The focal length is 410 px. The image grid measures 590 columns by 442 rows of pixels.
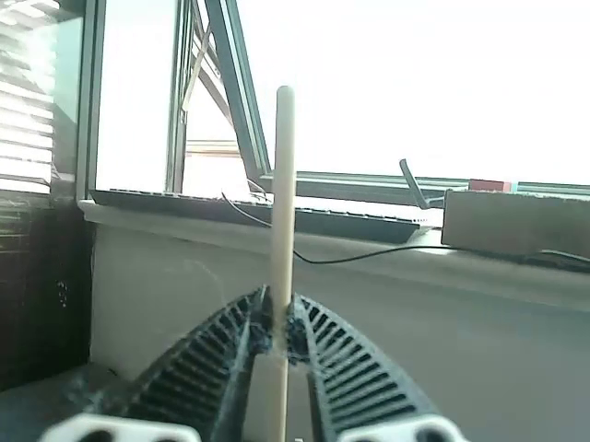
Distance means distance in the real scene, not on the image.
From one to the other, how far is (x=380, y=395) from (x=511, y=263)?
28.1cm

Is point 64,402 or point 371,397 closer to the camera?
point 371,397

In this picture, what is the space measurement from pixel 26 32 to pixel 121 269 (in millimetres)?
336

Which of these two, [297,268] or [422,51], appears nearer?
[297,268]

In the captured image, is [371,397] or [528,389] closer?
[371,397]

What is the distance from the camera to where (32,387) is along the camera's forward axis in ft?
1.998

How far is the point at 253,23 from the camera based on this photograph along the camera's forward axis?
2.566ft

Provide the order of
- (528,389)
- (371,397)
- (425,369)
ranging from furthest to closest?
(425,369) → (528,389) → (371,397)

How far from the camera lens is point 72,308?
0.637 meters

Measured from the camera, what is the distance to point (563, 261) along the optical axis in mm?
310

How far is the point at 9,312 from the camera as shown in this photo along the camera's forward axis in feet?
1.884

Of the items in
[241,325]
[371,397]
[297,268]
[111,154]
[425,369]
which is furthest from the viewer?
[111,154]

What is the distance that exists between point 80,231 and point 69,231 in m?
0.015

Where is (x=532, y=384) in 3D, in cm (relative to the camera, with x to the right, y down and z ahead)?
(18.9, 13.6, 34.6)

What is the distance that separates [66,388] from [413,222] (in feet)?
1.847

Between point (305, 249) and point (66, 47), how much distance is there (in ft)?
1.475

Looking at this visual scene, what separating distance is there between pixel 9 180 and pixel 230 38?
436 millimetres

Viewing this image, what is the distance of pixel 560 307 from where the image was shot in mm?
312

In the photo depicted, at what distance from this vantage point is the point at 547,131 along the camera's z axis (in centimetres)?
64.9

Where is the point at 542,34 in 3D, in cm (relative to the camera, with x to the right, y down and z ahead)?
(34.1, -26.9, 59.7)

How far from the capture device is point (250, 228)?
44.7 cm

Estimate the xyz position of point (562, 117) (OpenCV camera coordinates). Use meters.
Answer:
(0.391, -0.158, 0.633)

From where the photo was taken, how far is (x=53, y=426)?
51.7cm
